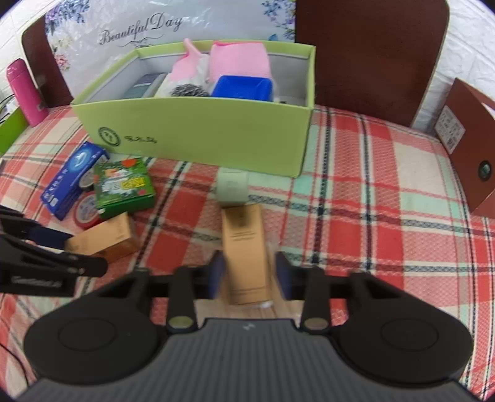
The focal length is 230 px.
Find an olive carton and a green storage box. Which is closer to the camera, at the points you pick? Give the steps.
Olive carton: at (232, 186), depth ≈ 16.4 cm
Green storage box: at (198, 130), depth ≈ 20.4 cm
Comparison: 16.4 < 20.4
Closer: olive carton
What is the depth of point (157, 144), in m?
0.237
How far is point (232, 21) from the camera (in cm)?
23.5
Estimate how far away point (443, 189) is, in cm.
21.4
